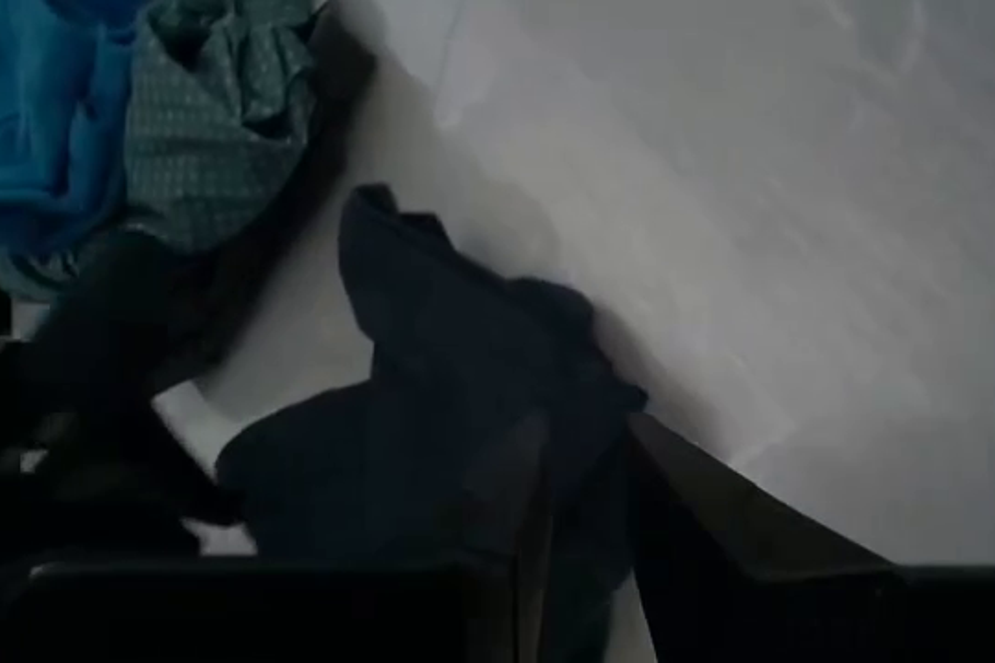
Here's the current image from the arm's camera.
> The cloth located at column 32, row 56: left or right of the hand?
From what I can see, left.
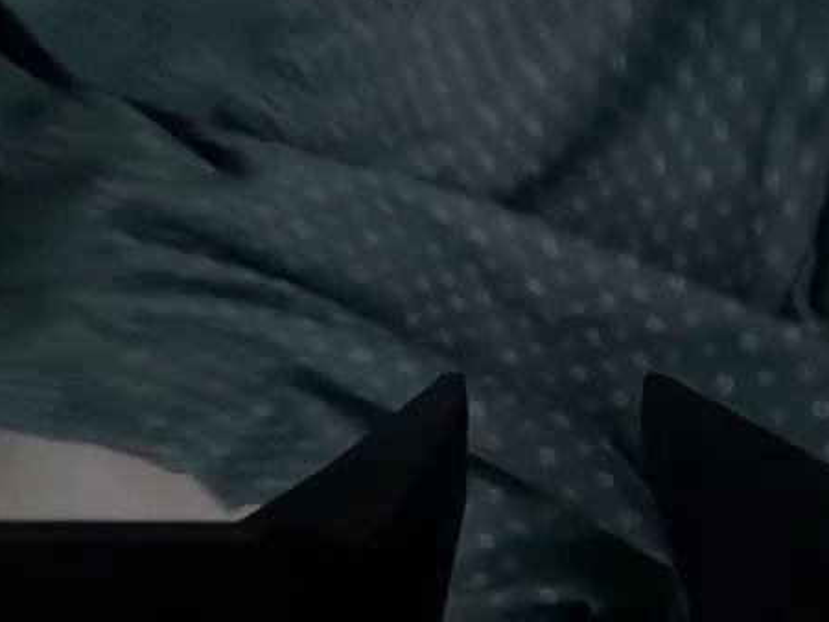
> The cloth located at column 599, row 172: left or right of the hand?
From what I can see, right.
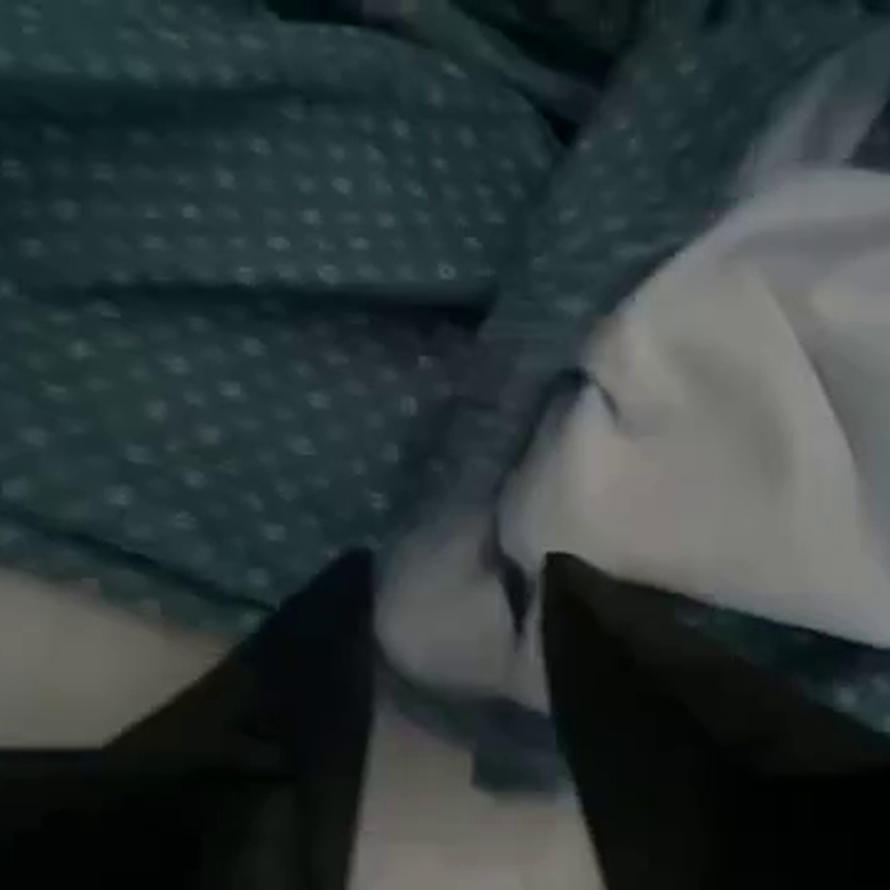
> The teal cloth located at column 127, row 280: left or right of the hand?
From what I can see, left.
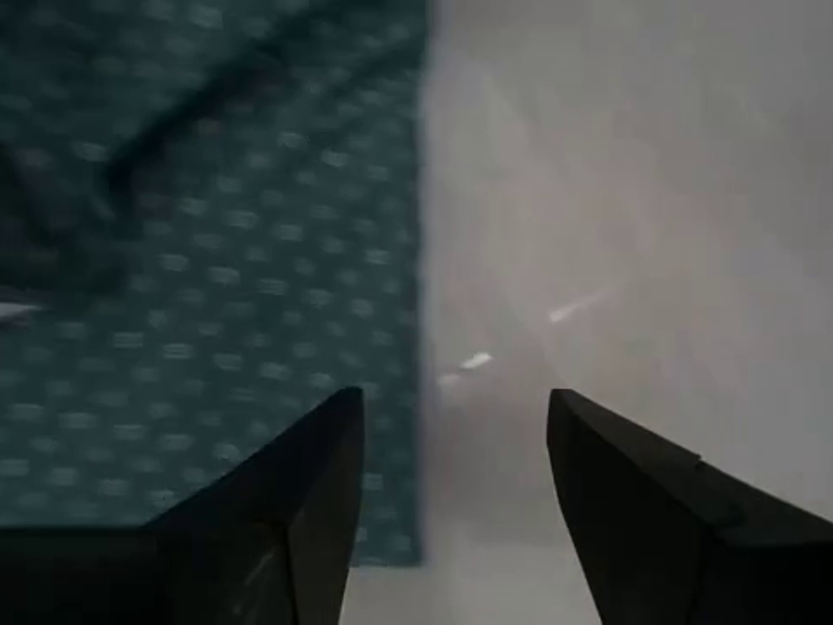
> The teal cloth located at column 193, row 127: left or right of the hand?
From what I can see, left.
